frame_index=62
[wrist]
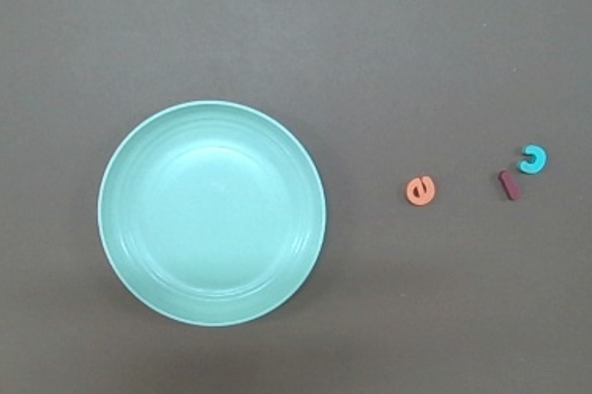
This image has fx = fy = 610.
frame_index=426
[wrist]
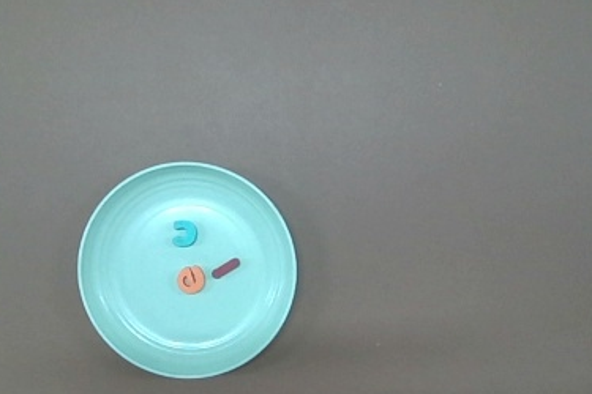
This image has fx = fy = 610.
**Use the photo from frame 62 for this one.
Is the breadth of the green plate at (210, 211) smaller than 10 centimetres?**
nope

